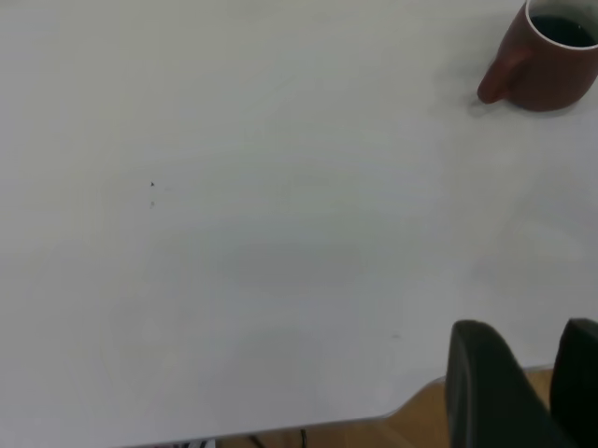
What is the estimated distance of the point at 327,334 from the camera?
482mm

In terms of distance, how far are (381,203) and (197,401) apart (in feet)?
0.784

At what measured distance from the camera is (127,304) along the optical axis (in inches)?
19.55

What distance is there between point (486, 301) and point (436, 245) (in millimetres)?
64

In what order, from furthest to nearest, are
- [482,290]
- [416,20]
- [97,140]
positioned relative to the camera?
[416,20], [97,140], [482,290]

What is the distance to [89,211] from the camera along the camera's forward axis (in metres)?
0.538

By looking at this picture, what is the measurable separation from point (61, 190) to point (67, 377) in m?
0.180

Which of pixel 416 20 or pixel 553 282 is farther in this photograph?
pixel 416 20

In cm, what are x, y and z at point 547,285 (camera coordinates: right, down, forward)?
(20.8, 4.7, 49.7)

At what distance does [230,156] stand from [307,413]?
0.834ft

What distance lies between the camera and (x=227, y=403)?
1.504ft

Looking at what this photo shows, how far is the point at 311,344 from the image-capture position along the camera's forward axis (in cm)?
47.8

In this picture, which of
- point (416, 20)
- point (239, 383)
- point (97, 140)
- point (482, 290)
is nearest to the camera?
point (239, 383)

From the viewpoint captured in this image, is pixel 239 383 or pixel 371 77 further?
pixel 371 77

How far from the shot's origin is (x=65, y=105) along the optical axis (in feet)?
1.943

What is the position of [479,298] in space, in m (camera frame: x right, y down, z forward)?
(0.149, 0.058, 0.493)

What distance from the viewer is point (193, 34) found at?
631 millimetres

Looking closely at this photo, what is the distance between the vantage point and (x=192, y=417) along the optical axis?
1.491 feet

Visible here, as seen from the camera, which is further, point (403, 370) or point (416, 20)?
point (416, 20)

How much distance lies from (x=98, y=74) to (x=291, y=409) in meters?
0.401

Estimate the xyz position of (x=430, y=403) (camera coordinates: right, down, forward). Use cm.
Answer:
(9.9, 13.7, 45.5)

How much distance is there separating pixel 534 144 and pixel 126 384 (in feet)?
1.421

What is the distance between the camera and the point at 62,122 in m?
0.582
